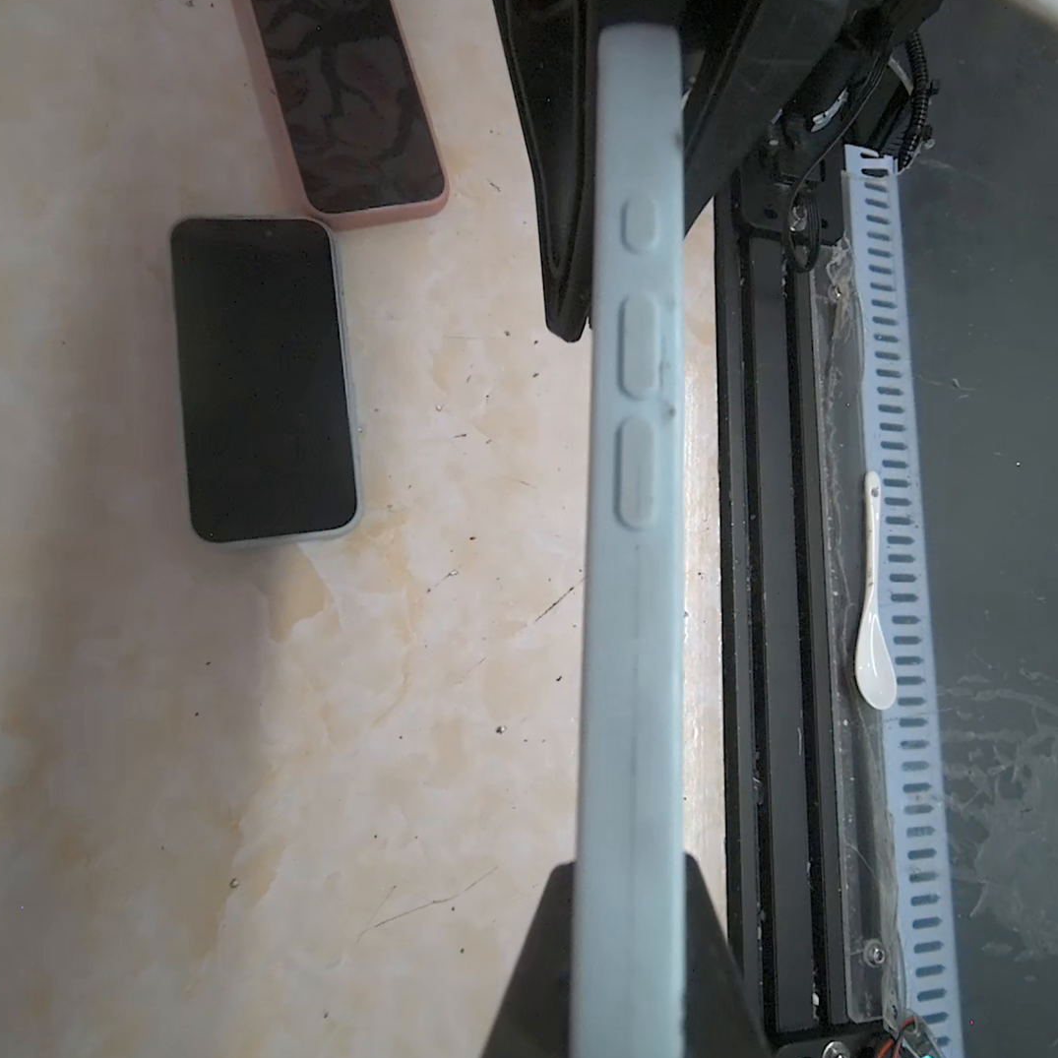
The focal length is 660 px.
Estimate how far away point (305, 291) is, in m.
0.32
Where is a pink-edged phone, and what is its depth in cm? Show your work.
Position in the image: (334, 78)
Opposite edges: (265, 109), (411, 64)
Apparent size = √((411 − 265)² + (109 − 64)²) = 153 px
Physical size ≈ 7.8 cm
Distance from the camera = focal length × physical size ÷ apparent size = 660 × 7.8 ÷ 153 = 33.6 cm
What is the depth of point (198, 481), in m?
0.30
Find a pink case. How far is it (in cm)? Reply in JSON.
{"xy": [419, 210], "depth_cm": 34.8}
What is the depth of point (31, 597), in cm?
28.1
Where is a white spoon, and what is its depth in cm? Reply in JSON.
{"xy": [872, 648], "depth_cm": 36.6}
